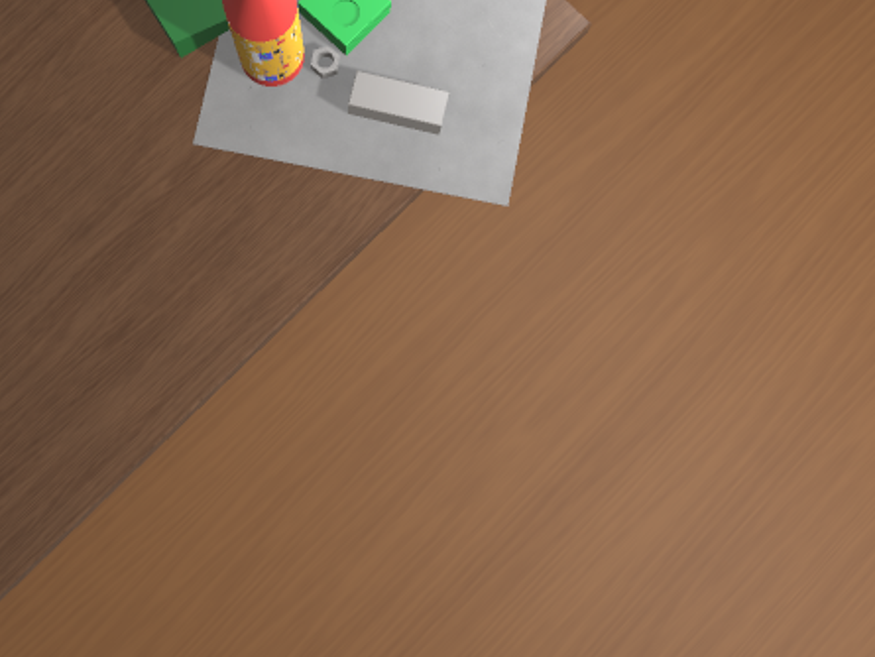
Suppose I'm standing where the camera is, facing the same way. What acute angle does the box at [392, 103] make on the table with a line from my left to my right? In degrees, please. 13
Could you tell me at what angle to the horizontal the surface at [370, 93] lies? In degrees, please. 0
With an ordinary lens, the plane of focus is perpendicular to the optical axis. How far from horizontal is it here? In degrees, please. 8
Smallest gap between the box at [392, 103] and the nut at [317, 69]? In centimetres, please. 2
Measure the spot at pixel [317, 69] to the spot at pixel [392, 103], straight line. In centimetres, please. 8
